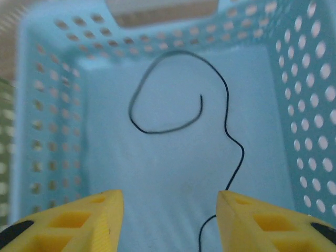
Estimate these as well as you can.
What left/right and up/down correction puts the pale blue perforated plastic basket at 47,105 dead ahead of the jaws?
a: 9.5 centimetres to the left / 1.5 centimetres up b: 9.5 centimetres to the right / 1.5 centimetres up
a

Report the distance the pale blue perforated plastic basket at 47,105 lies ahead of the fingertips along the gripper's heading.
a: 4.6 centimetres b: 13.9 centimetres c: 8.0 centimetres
c

